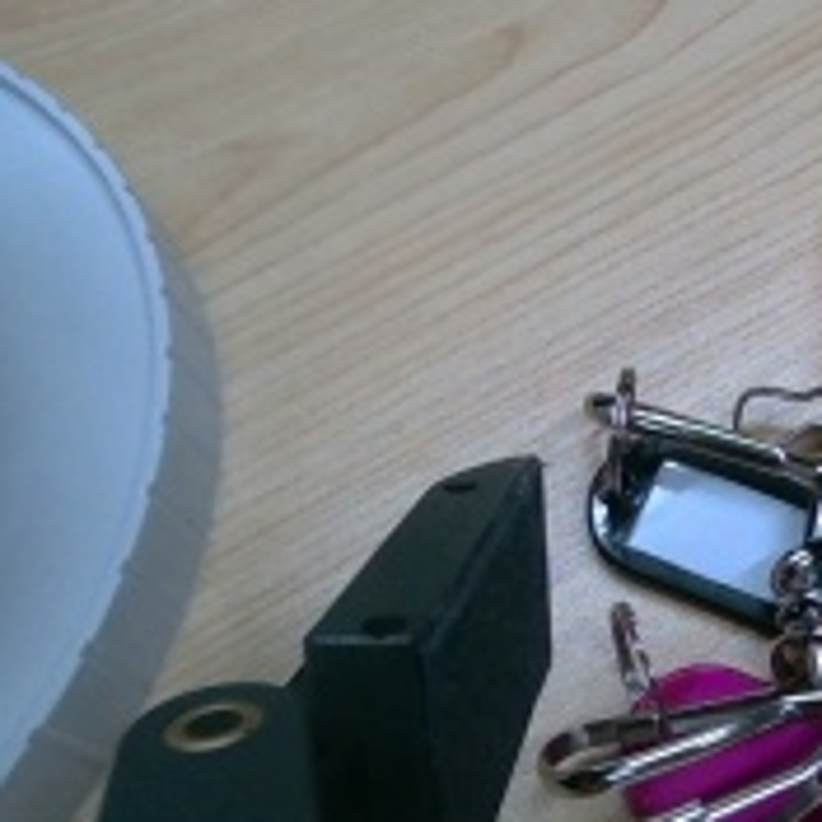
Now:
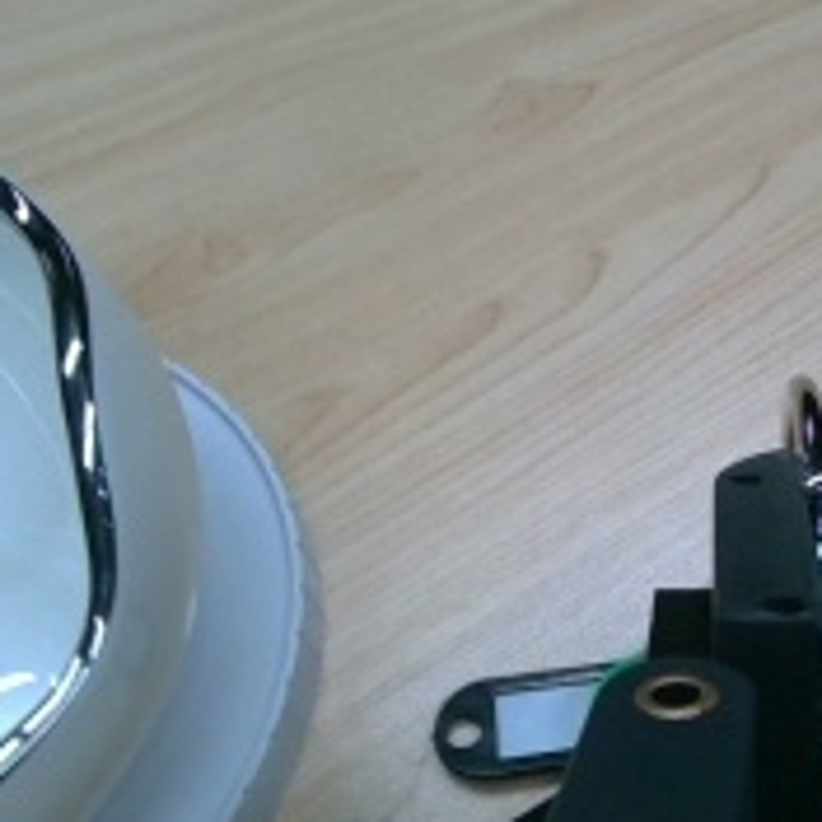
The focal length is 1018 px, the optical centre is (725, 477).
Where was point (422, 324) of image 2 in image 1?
[409, 54]
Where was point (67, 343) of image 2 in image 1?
out of view
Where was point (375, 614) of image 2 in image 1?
[297, 464]
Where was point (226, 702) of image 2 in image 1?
[33, 588]
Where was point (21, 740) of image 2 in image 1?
out of view
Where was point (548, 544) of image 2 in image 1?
[563, 375]
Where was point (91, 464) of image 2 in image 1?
out of view
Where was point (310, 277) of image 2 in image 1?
out of view
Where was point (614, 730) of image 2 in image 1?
on the gripper
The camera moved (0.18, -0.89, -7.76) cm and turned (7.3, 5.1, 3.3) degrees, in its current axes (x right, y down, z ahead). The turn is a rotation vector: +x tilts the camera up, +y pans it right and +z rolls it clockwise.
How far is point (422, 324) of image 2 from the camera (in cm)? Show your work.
In image 1: (409, 54)
Lens distortion: small
With the camera's turn undone = (409, 54) rotated by (-7.3, -5.1, -3.3) degrees = (302, 209)
Disparity in x = 302 - 422 = -120 px
Pixels from centre = 302 - 725 = -423 px
Depth = (focal length * move right - pixels from centre * move ahead) / disparity = (1018 * 0.18 - (-423) * (-7.76)) / (-120) = (183.24 - 3282.48) / (-120) = -3099.24 / (-120) = 25.8 cm
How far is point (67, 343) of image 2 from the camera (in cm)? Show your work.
In image 1: out of view, so can't triangulate
Depth by eye ~ 12.9 cm
